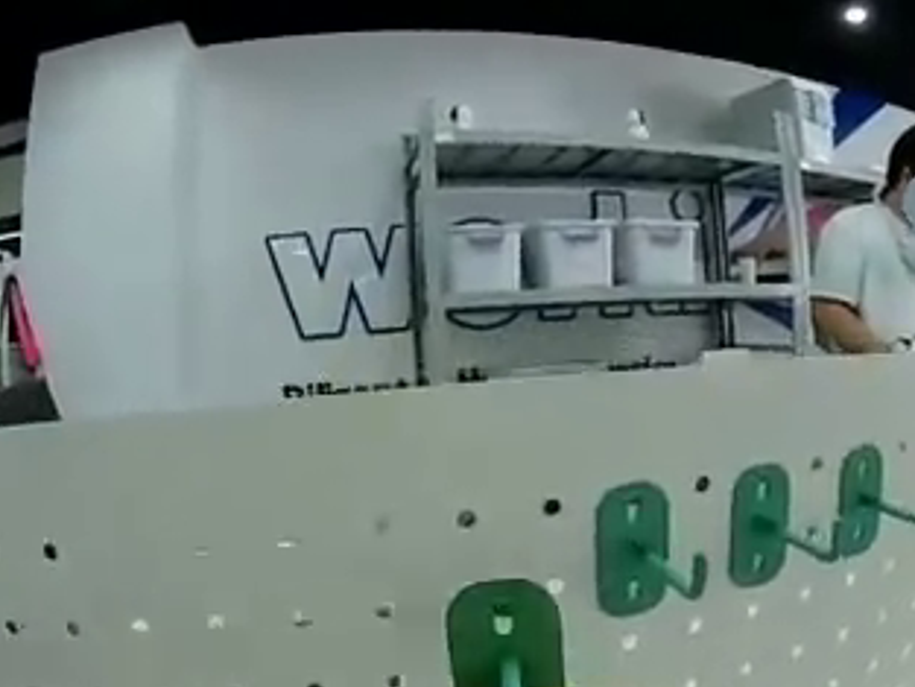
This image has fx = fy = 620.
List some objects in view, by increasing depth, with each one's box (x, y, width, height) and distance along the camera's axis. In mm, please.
metal shelf rack: [406, 108, 421, 275]; 2032 mm
white storage bin: [447, 222, 76, 73]; 2063 mm
white storage bin: [523, 219, 91, 70]; 2098 mm
white storage bin: [617, 219, 82, 67]; 2133 mm

